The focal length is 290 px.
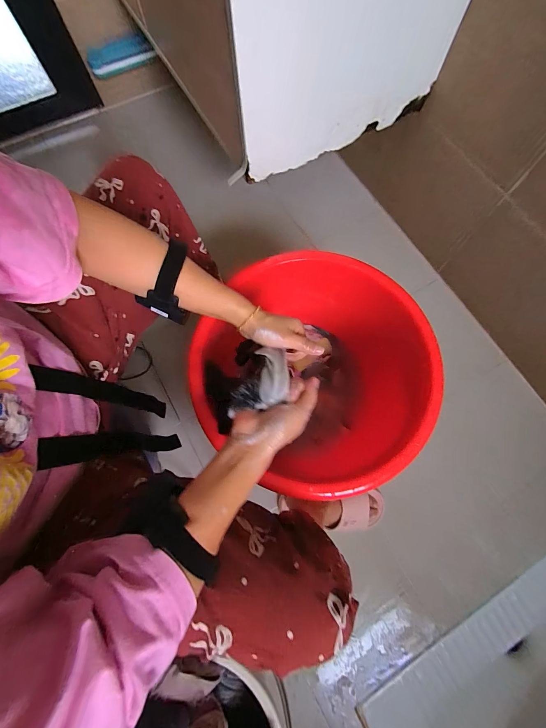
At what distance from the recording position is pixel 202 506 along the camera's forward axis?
27.8 centimetres

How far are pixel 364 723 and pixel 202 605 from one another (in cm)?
63.8

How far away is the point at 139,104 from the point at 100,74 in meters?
0.124

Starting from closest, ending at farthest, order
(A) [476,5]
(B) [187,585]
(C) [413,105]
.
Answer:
(B) [187,585]
(A) [476,5]
(C) [413,105]

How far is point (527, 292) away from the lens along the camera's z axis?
0.690 metres

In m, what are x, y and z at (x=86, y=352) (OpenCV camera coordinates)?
(-0.276, -0.017, 0.433)

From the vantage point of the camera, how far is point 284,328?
1.272 ft

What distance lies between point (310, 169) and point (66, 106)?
867mm

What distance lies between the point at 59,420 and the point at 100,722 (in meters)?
0.256

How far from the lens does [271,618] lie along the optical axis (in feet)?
0.873

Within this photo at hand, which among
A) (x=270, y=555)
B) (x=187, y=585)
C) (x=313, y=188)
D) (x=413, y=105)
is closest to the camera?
(x=187, y=585)

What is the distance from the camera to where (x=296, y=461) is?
0.596 metres

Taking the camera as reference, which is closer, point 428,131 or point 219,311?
point 219,311

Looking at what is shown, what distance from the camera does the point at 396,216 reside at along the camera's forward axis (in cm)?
90.0

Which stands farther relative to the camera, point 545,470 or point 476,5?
point 545,470

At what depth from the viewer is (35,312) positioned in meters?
0.402

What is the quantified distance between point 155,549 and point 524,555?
859 mm

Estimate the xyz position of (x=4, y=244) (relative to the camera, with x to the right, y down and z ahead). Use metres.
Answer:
(-0.208, -0.092, 0.228)

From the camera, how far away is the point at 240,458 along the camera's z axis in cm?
30.6

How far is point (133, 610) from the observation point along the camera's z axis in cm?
23.3

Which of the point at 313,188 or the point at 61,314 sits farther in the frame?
the point at 313,188

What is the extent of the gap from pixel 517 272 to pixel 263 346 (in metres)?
0.682

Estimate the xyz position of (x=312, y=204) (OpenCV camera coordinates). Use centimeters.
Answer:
(14.1, -57.3, 105.5)
